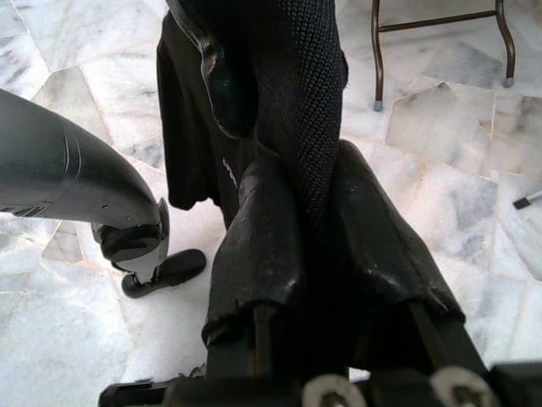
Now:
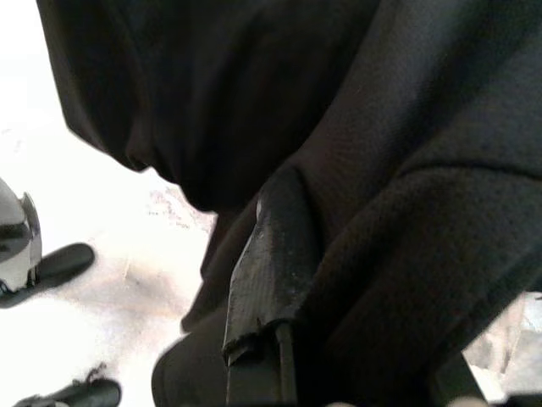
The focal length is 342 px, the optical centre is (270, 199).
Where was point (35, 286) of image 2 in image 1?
[157, 282]
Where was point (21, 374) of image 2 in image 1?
[143, 357]
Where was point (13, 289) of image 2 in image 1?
[141, 282]
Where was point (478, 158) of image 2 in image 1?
moved
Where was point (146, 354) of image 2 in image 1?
hidden
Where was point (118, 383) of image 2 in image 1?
hidden
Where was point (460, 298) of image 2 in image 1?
on the gripper
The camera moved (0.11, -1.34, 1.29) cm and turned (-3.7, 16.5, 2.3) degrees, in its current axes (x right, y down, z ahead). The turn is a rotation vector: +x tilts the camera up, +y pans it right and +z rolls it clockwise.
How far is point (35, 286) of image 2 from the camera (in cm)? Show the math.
Match in image 1: (157, 282)
Lens distortion: small
Corrected for the turn = (157, 282) rotated by (3.7, -16.5, -2.3) degrees = (39, 277)
Shift in y = 277 - 286 = -9 px, too small to triangulate
Depth by eye ≈ 63.6 cm
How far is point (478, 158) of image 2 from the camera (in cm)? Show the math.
Match in image 1: it moved, so can't triangulate
Depth by eye ≈ 7.6 cm
